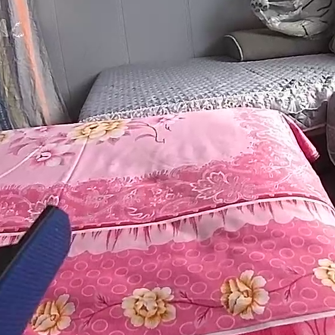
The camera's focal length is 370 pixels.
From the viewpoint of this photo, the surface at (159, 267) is 0.359 m away.
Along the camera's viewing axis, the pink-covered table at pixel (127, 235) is 0.419 m out.
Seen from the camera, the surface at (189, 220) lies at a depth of 0.425 m.
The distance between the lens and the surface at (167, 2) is 2.006 m.
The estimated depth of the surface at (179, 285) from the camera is 0.328 m.
